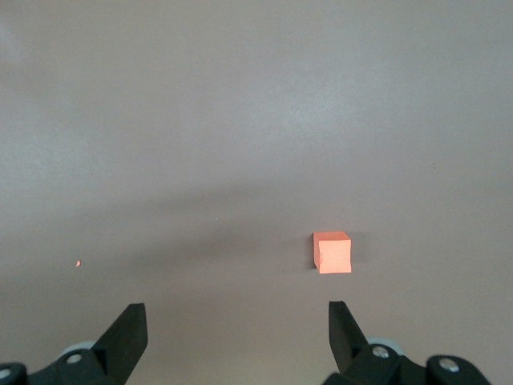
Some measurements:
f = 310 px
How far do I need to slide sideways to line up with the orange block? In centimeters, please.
right by 14.9 cm
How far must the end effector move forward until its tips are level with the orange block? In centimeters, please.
about 39.3 cm
